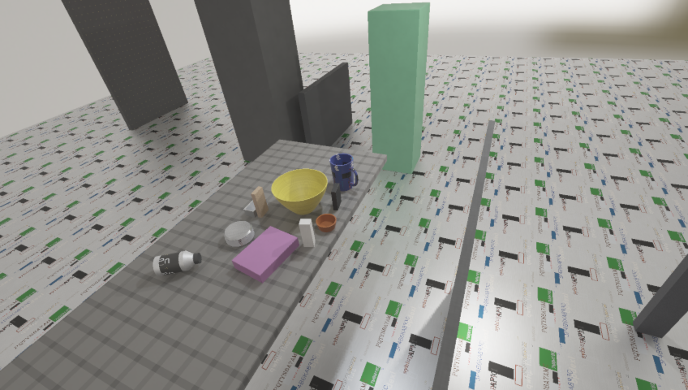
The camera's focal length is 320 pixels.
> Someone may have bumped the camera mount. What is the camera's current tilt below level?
approximately 37°
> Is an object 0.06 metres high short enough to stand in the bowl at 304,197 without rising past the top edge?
yes
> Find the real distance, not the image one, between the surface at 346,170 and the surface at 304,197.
approximately 0.17 metres
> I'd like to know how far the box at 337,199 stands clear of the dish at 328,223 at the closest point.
approximately 0.05 metres
